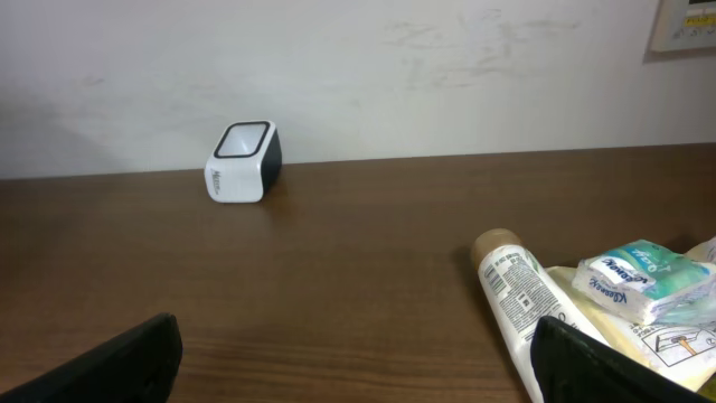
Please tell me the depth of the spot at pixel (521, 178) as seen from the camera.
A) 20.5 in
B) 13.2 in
A
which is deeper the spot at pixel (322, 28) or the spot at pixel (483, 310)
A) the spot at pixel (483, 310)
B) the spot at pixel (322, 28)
B
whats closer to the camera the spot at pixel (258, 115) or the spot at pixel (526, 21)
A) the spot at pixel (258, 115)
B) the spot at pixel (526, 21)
B
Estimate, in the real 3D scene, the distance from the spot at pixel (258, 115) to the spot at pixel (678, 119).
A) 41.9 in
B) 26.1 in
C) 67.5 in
B
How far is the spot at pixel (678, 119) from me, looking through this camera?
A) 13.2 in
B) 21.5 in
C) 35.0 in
B
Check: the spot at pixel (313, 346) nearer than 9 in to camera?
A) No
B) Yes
A
